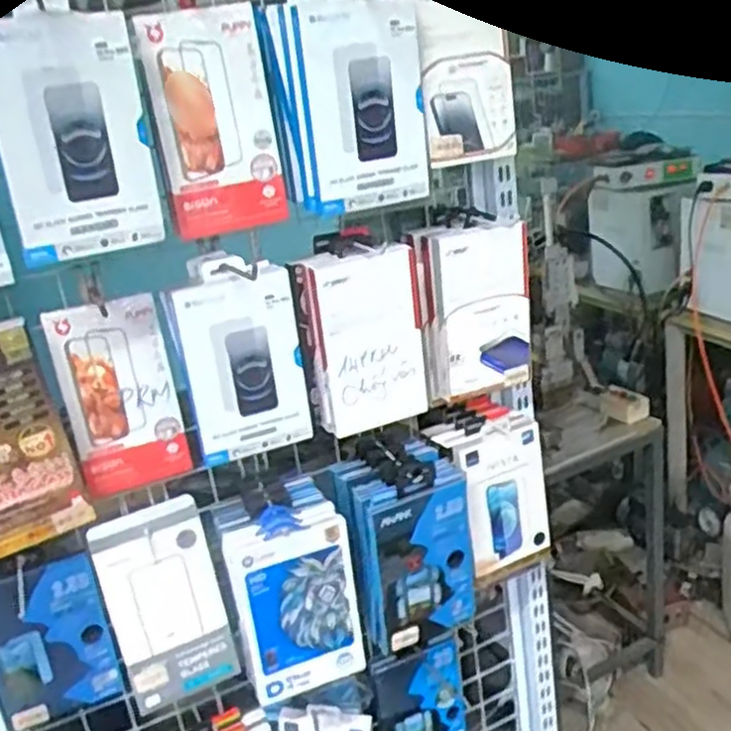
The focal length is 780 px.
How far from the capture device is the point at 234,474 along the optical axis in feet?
2.95

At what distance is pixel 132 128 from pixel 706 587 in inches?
85.43

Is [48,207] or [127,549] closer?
[48,207]

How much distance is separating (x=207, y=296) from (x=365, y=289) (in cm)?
16.4

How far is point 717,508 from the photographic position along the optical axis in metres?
2.44

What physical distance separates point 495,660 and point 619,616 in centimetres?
104.7

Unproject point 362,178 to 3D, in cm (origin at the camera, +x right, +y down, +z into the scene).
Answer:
(-0.3, -18.4, 75.9)

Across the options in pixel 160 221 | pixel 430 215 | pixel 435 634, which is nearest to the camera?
pixel 160 221

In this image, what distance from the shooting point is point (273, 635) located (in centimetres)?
84.4

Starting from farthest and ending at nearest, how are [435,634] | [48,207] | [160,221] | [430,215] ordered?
[435,634] → [430,215] → [160,221] → [48,207]

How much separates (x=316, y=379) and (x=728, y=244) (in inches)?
66.00

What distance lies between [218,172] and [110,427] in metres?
0.29

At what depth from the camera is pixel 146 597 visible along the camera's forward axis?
0.83m

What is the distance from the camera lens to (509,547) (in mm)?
978

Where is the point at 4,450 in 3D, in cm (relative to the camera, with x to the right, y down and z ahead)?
(-33.8, 8.0, 73.1)

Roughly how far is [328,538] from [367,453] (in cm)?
12.2

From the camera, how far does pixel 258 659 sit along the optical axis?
0.86 metres

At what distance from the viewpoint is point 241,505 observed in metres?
0.88

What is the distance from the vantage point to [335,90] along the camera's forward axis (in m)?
0.72

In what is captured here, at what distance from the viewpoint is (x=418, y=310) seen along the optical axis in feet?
2.88

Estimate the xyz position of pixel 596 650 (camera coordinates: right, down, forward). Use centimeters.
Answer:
(59.9, 73.7, 201.4)

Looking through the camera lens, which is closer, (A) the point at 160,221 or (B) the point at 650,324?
(A) the point at 160,221

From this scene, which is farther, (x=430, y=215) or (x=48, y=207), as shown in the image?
(x=430, y=215)
